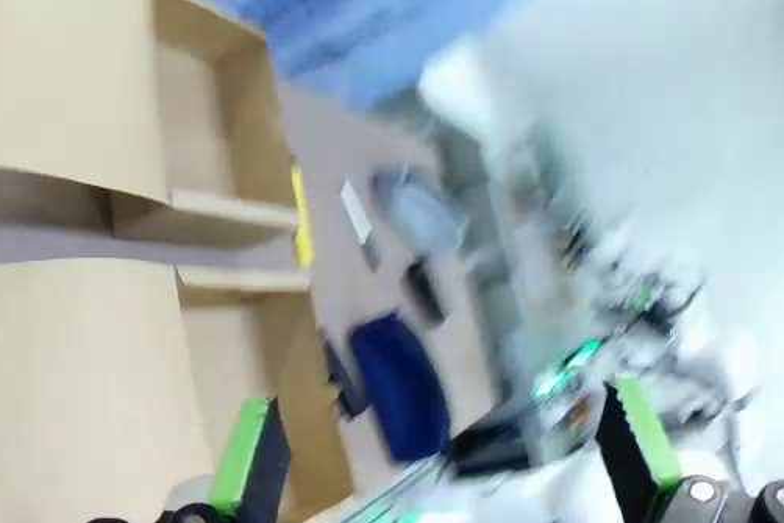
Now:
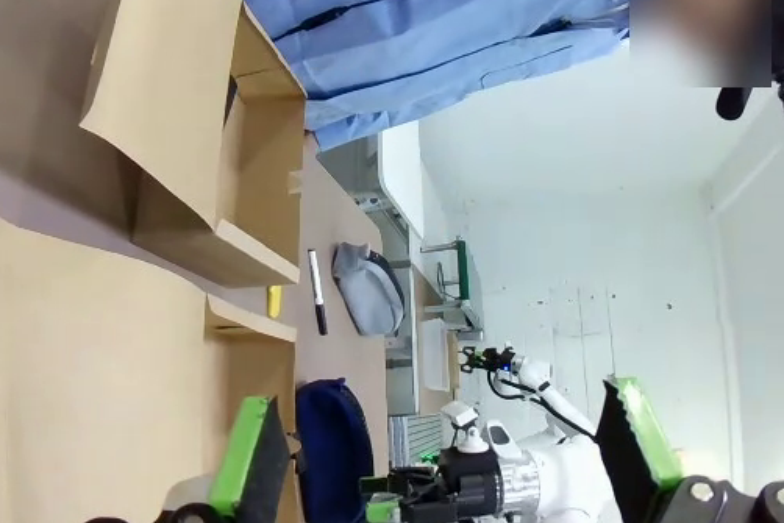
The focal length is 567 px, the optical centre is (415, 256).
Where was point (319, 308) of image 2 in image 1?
[364, 243]
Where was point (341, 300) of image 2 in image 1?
[389, 230]
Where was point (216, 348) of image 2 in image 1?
[240, 312]
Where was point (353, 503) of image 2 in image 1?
[432, 434]
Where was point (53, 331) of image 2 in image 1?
[10, 348]
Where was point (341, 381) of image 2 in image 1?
[393, 317]
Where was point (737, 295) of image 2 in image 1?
out of view
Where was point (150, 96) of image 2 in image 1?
[52, 108]
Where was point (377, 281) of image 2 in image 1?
[422, 201]
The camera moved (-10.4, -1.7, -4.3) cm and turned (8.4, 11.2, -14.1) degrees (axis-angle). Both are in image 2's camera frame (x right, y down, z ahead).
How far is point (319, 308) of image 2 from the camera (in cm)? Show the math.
In image 1: (364, 243)
Lens distortion: small
Without the rotation = (364, 243) rotated by (-8.4, -11.2, 14.1) degrees = (244, 300)
Shift in x = 244 - 319 = -75 px
Pixels from centre = 244 - 415 = -171 px
Depth = (focal length · move right - pixels from centre · move ahead) / shift = (567 · (-10.4) - (-171) · (-4.3)) / (-75) = (-5896.8 - 735.3) / (-75) = -6632.1 / (-75) = 88.4 cm
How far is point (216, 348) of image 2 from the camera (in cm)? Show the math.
In image 1: (240, 312)
Lens distortion: too large to triangulate
Depth ≈ 56.5 cm
